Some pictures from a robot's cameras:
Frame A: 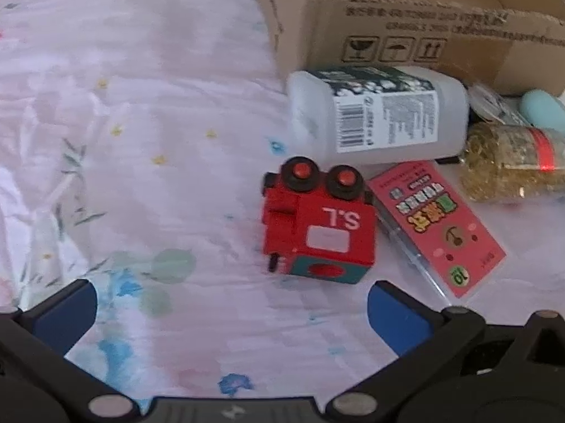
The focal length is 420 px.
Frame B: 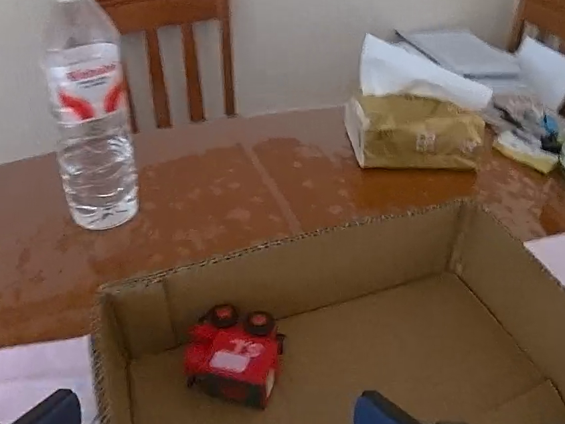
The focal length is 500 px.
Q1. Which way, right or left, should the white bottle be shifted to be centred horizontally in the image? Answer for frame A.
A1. left

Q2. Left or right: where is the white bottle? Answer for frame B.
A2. left

